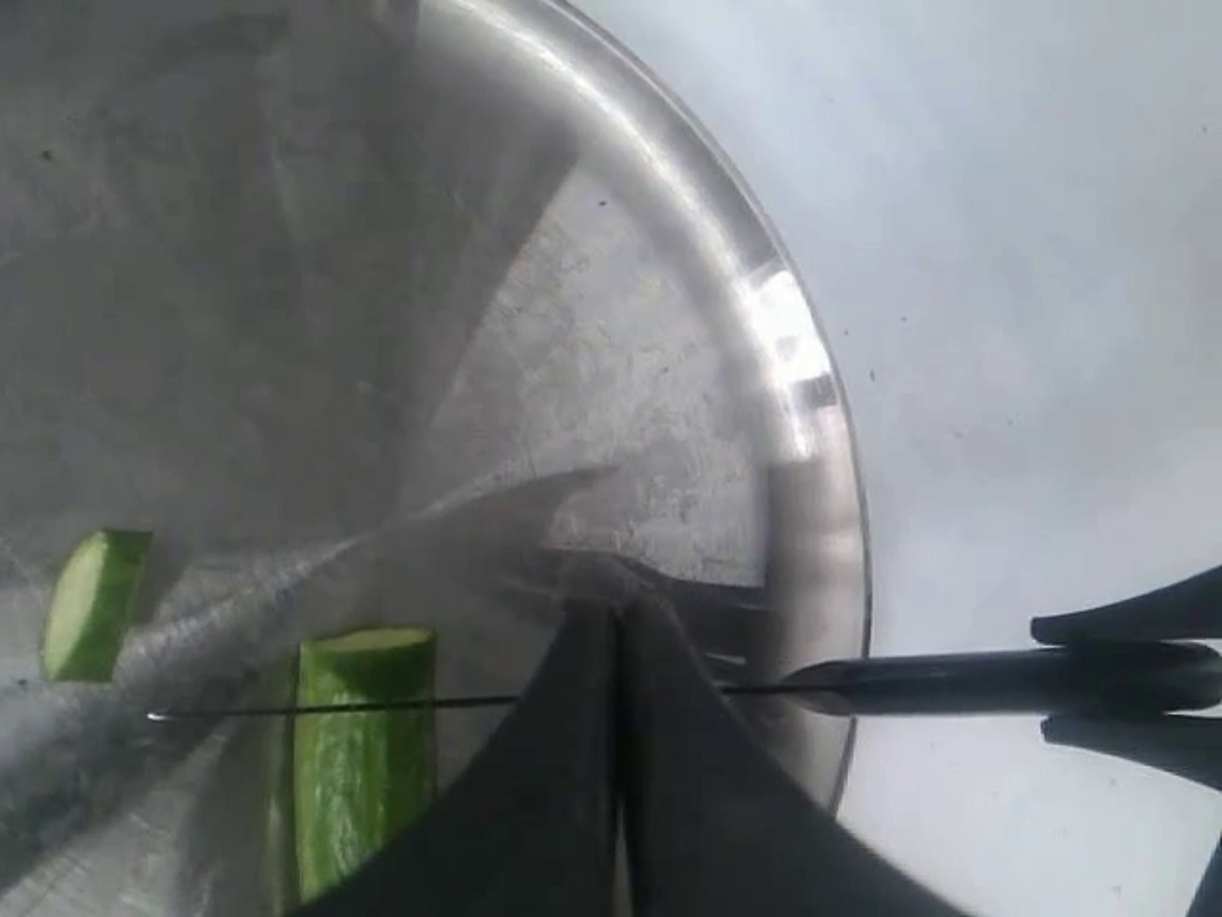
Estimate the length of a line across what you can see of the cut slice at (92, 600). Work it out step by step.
Real span ~ 2.3 cm
Edge pixels: (72, 678), (112, 530)
Span in the image = sqrt((112 - 72)**2 + (678 - 530)**2) = 153 px
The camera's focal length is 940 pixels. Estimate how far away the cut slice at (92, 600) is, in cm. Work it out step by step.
Distance from the camera = focal length * real span / span in the image = 940 * 2.3 / 153 = 14.1 cm
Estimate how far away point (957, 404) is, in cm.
30.7
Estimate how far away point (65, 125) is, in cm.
17.5
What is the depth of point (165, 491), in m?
0.17
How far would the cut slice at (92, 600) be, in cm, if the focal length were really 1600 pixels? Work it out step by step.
Distance from the camera = focal length * real span / span in the image = 1600 * 2.3 / 153 = 24.1 cm
